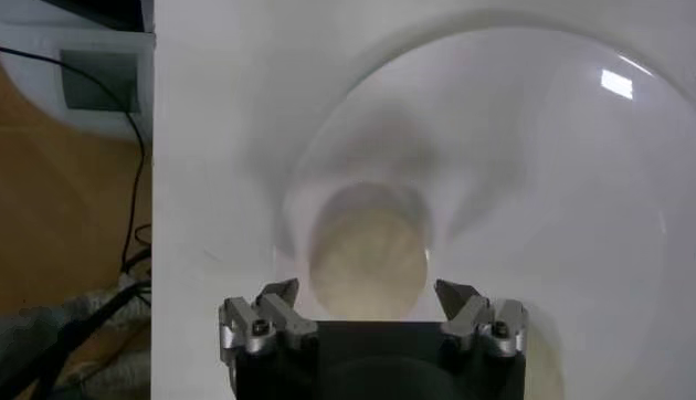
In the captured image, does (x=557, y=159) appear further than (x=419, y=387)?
Yes

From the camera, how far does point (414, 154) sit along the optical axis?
0.842ft

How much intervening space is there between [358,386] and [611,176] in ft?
0.79

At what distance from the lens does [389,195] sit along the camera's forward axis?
26.1 centimetres

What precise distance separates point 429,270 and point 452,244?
25 mm

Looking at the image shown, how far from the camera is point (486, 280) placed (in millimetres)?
267

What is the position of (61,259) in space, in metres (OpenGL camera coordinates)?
(-0.810, -0.167, -1.018)

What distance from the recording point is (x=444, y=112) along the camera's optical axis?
9.86 inches

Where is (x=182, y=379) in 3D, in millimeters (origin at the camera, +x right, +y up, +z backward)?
(-127, -138, -277)

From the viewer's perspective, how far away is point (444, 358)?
143mm

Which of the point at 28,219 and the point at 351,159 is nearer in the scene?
the point at 351,159

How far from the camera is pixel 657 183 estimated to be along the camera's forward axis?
0.823 feet

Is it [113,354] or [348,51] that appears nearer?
[348,51]

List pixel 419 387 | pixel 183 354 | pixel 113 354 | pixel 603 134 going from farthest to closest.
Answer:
pixel 113 354 → pixel 183 354 → pixel 603 134 → pixel 419 387

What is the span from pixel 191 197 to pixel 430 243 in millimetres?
180

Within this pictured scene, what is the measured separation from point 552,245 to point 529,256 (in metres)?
0.02

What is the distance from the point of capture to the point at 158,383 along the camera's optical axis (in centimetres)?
27.8

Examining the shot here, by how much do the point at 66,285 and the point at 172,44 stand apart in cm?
107.4

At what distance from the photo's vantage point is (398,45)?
26.1 centimetres

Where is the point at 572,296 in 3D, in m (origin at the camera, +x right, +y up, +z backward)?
(0.167, -0.072, -0.265)

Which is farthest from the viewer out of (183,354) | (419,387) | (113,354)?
(113,354)

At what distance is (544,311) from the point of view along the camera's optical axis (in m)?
0.27

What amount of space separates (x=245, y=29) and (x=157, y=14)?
0.07 metres
